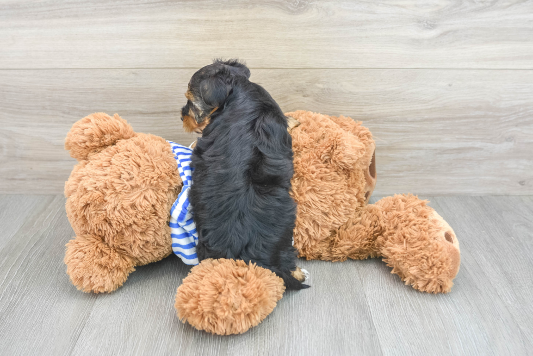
Is distance camera to the blue and white striped bow smaller than 76 cm? Return a boolean.
Answer:
true
What is the distance between the camera and the puppy at (242, 170)?
Answer:
54.8 cm
Which is at less depth: the spot at (501, 216) or the spot at (175, 213)?
Answer:
the spot at (175, 213)
